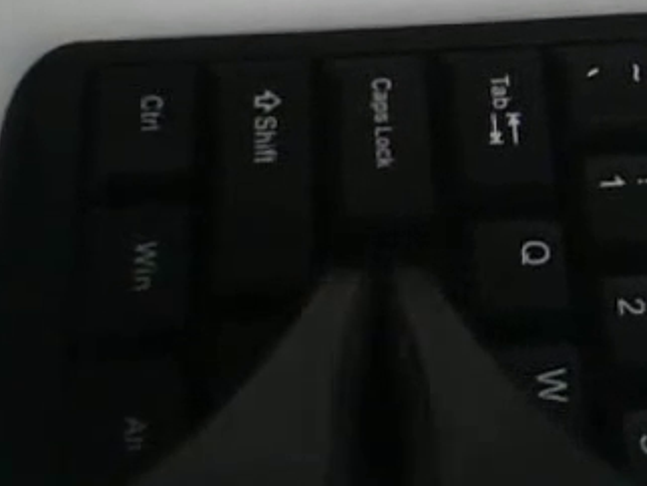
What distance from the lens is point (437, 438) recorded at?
0.08 m

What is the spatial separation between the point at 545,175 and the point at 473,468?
0.289 feet

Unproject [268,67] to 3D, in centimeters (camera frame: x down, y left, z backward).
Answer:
(-2.9, 0.9, -16.2)

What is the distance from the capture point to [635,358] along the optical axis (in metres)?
0.15

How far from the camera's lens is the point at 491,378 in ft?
0.30

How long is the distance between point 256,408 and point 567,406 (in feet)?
0.24

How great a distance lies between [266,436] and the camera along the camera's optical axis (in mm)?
79

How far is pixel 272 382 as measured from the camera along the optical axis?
8.8 centimetres

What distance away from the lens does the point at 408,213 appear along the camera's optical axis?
15.4 centimetres

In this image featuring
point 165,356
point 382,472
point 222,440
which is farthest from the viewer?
point 165,356

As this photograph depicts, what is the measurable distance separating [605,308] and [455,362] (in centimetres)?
6.3

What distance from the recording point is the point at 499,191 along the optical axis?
0.15 m

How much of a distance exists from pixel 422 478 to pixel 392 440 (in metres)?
0.03

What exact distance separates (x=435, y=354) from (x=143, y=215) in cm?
7.5

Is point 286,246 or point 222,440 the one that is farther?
point 286,246

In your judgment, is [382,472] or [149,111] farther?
[149,111]

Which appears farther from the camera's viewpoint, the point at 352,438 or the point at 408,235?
the point at 408,235

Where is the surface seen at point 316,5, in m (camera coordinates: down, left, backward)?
(-0.046, 0.001, -0.187)

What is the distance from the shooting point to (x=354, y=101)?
159mm

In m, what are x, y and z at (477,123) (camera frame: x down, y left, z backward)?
(-0.019, -0.025, -0.157)

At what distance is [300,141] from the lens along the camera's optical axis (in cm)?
15.8

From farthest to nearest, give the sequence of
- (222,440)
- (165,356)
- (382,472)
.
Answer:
(165,356) → (382,472) → (222,440)
